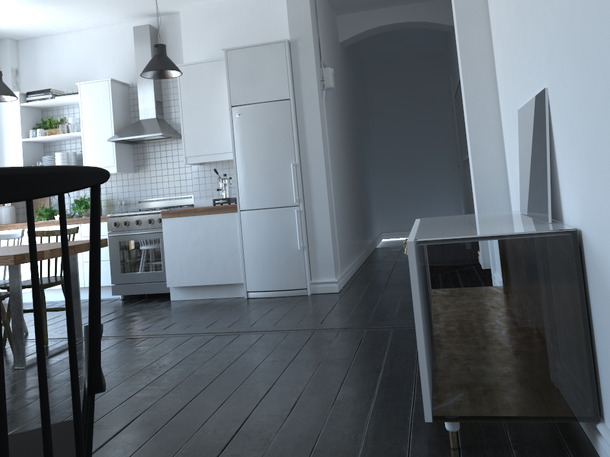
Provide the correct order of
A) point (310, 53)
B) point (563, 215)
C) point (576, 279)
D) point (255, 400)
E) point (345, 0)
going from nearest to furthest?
point (563, 215)
point (255, 400)
point (310, 53)
point (345, 0)
point (576, 279)

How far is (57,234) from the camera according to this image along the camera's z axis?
15.3 feet

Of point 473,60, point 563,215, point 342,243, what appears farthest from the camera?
point 342,243

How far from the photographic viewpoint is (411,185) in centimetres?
980

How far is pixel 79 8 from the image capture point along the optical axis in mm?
5786

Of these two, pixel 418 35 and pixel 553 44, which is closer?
pixel 553 44

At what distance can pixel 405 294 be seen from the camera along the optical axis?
4921mm

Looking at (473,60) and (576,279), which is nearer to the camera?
(473,60)

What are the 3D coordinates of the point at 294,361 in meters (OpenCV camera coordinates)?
(-0.06, 0.73, 3.30)

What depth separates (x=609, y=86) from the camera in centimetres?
140

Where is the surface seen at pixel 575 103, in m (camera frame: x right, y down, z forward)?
(0.84, -0.38, 1.73)

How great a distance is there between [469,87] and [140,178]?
4183mm

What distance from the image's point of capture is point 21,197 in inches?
31.4

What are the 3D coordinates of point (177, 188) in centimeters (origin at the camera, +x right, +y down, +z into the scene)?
(-144, -45, 640)

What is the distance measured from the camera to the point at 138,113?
21.1 ft

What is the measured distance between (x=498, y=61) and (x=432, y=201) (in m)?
6.57

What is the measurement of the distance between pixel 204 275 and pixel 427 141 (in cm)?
552

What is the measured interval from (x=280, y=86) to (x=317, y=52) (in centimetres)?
53

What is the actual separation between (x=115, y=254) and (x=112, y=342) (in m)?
1.93

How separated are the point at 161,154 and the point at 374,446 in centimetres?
491

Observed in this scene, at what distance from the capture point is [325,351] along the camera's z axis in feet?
11.3

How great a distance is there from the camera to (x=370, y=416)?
8.00ft

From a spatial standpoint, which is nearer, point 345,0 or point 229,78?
point 229,78
